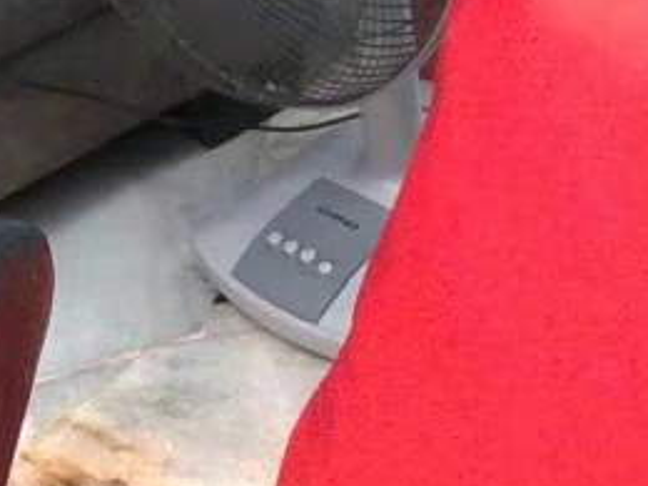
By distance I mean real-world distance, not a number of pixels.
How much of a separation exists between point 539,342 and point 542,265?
0.92 inches

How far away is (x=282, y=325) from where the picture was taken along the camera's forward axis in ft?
2.674

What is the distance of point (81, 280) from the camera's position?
919 millimetres

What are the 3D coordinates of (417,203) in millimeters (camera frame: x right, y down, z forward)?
(32, -14, 355)

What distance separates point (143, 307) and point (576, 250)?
24.78 inches

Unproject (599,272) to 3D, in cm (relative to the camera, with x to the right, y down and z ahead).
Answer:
(8.0, 0.8, 29.9)

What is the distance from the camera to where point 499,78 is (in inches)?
13.20

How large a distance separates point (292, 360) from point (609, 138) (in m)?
0.551

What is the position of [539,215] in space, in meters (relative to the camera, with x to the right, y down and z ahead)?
(0.066, -0.009, 0.316)

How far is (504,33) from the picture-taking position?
1.105ft

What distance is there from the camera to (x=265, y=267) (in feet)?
2.750

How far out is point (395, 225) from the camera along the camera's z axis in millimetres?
365

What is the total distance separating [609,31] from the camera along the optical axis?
30.7 centimetres

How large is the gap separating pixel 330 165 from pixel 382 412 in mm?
545

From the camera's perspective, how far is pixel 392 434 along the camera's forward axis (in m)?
0.352

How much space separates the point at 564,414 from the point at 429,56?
12.83 inches

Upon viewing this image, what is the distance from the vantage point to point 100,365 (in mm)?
846
